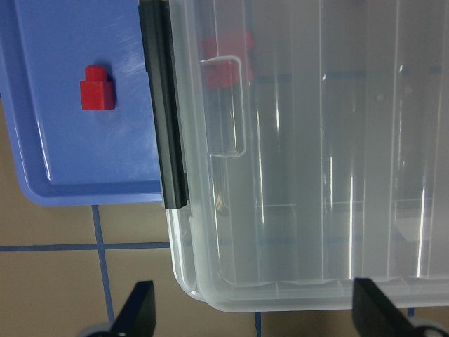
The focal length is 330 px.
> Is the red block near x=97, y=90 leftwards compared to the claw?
Yes.
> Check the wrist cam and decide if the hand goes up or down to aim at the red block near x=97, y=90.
Up.
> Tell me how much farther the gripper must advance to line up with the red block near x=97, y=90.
10.8 inches.
